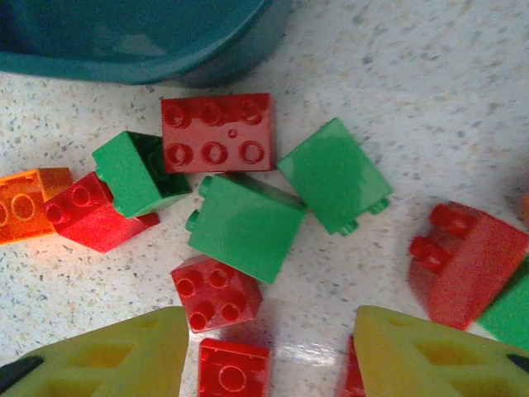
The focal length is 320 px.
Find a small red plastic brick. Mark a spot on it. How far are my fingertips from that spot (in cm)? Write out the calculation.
Where the fingertips would meet: at (270, 322), depth: about 9.3 cm
Small red plastic brick: at (232, 368), depth: about 14.4 cm
Forward = object depth - fingertip depth = 14.4 - 9.3 = 5.1 cm
Right of the fingertips: about -1.6 cm
Down from the fingertips: about 4.0 cm
Straight-line distance = sqrt(forward^2 + right^2 + down^2) = sqrt(5.1^2 + (-1.6)^2 + 4.0^2) = 6.7 cm
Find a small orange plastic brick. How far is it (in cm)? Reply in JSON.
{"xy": [25, 207], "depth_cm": 15.6}
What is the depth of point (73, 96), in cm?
16.6
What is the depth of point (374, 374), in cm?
7.8
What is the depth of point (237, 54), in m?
0.111
